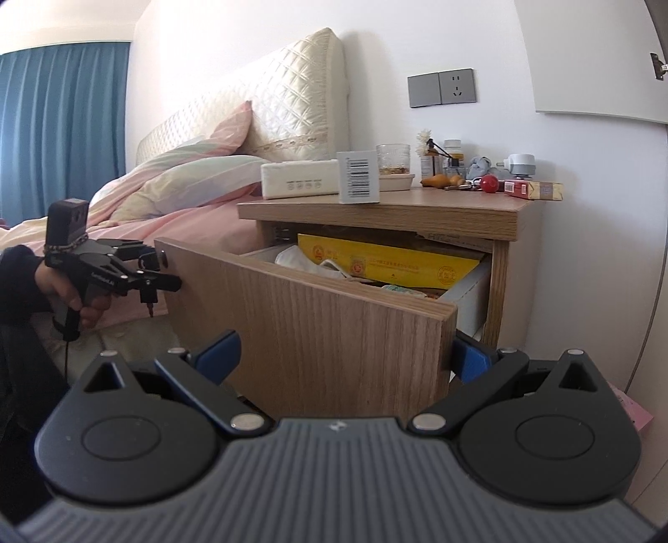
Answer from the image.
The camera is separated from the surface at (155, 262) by 365 mm.
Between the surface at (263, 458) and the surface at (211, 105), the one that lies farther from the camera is the surface at (211, 105).
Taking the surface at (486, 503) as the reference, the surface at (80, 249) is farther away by 248 mm.
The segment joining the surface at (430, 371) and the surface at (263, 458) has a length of 74 mm.
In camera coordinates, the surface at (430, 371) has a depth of 103 mm.
